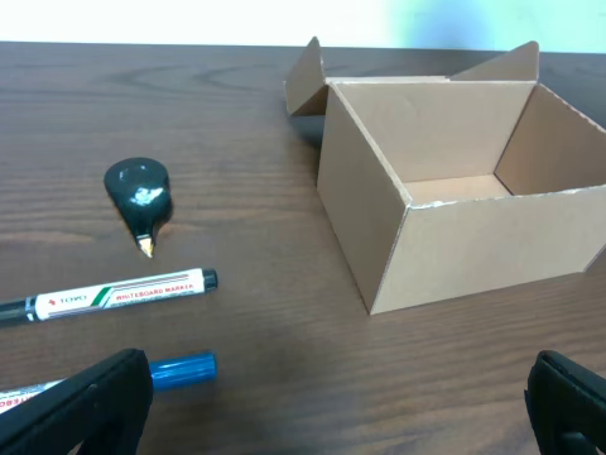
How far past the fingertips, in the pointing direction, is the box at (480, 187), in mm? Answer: 306 millimeters
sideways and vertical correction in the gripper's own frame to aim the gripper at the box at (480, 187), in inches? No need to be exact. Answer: right by 6 inches, then down by 3 inches
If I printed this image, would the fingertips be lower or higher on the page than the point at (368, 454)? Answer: higher
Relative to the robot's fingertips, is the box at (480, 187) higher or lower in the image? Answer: higher
